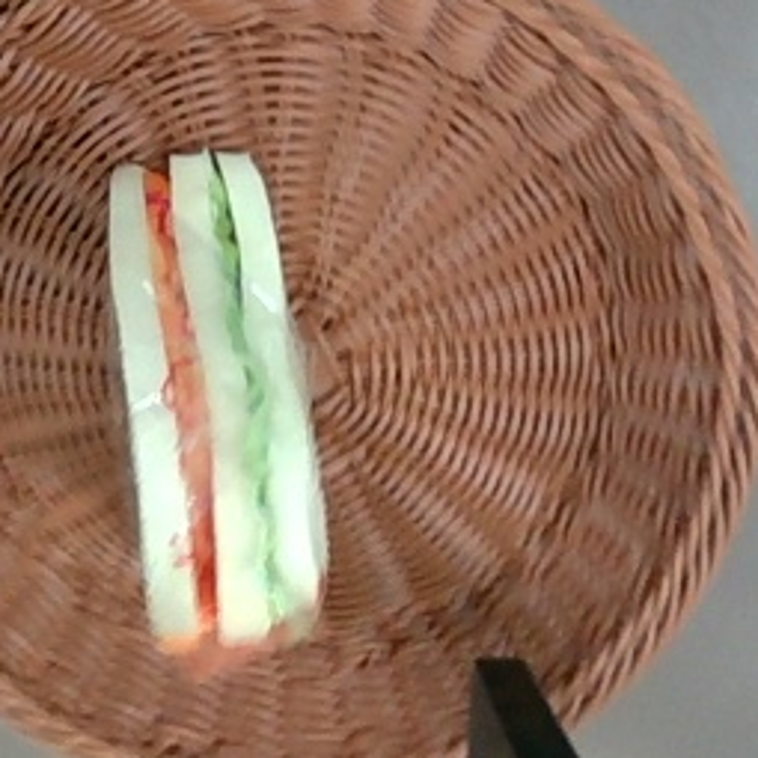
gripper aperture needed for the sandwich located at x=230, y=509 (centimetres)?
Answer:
4.9 centimetres.
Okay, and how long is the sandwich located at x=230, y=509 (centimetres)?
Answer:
15.0 centimetres.
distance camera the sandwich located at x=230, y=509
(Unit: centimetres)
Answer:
30.0 centimetres.
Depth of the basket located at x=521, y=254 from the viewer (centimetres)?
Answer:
37.8 centimetres.
